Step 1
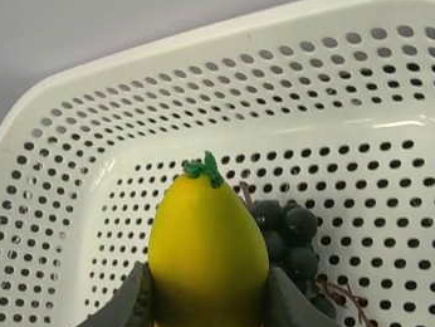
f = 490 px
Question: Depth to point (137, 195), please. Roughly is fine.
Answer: roughly 0.37 meters

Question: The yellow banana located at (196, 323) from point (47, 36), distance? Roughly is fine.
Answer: roughly 0.24 meters

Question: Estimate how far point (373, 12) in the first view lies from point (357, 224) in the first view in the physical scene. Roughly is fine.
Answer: roughly 0.11 meters

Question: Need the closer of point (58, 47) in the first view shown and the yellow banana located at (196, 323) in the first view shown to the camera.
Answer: the yellow banana located at (196, 323) in the first view shown

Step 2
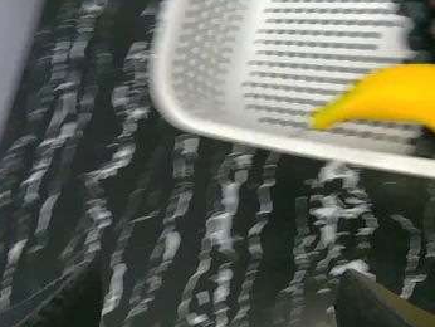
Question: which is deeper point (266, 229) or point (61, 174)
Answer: point (61, 174)

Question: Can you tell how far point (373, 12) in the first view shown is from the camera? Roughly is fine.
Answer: roughly 0.21 meters

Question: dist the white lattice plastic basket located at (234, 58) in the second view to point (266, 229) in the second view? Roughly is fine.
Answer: roughly 0.17 meters

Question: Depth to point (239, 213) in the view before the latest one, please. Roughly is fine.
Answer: roughly 0.12 meters

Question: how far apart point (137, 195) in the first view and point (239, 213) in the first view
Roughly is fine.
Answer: roughly 0.26 meters

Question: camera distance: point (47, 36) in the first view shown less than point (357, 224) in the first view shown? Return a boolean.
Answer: false

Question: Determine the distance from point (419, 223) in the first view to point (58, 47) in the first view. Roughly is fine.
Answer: roughly 0.24 meters

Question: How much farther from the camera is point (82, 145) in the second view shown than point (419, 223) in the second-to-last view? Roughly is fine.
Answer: 0.34 meters

